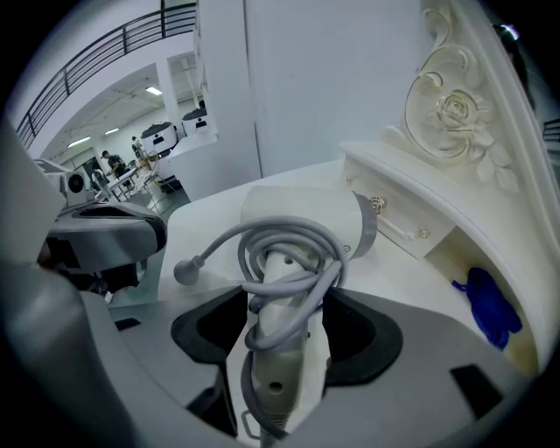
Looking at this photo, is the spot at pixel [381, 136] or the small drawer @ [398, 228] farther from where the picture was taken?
The spot at pixel [381, 136]
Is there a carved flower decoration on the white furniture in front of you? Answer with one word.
Yes
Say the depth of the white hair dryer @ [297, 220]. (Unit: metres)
0.087 meters
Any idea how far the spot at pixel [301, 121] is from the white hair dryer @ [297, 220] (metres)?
0.475 meters
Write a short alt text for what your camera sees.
A robot gripper reaches toward a white hair dryer wrapped in its grey cord on an ornate white dressing table.
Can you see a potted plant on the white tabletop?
No, there's no potted plant.
